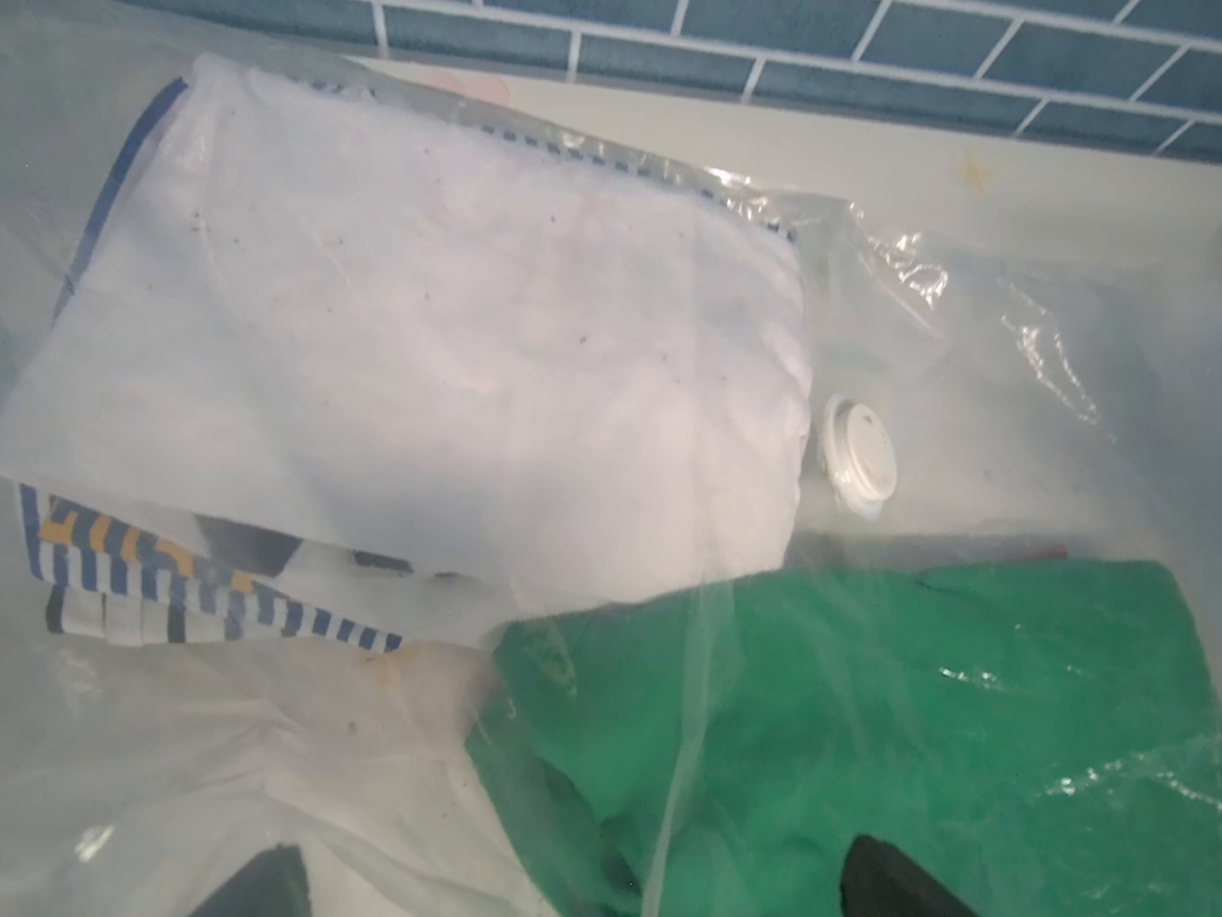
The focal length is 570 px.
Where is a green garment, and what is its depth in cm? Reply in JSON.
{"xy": [979, 715], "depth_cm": 22.6}
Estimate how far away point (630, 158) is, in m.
0.23
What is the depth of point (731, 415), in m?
0.21
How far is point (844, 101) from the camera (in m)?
0.39
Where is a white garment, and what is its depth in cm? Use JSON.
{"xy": [440, 347], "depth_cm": 18.9}
